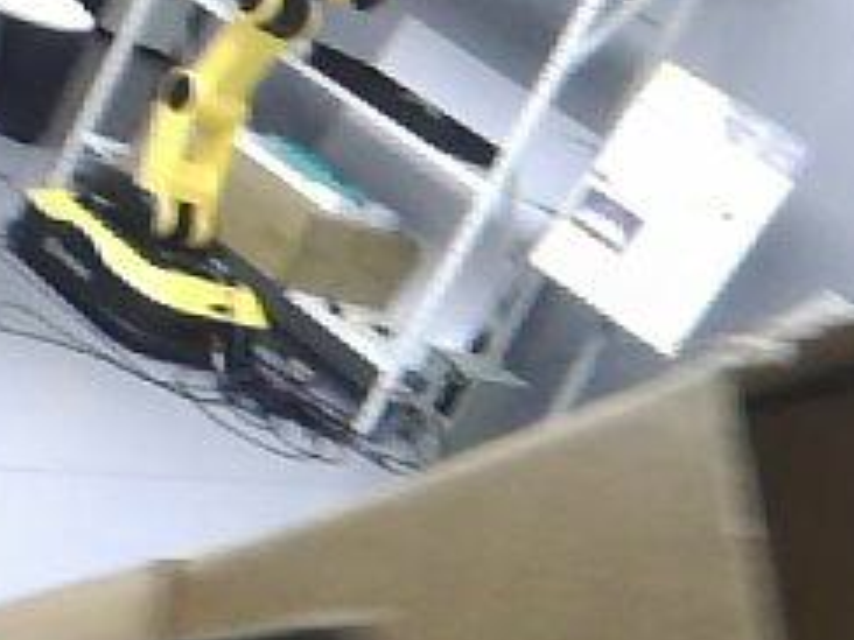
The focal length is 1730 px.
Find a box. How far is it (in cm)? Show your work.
Location: (334, 246)
Edge pixels: (225, 186), (398, 285)
Apparent span = sqrt((398 - 225)^2 + (285 - 186)^2) = 199 px
Real span: about 59.5 cm
Distance from the camera = focal length * real span / apparent span = 1730 * 59.5 / 199 = 517.3 cm
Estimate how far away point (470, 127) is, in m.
5.00
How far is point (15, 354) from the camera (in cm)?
385.6
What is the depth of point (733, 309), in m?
4.53
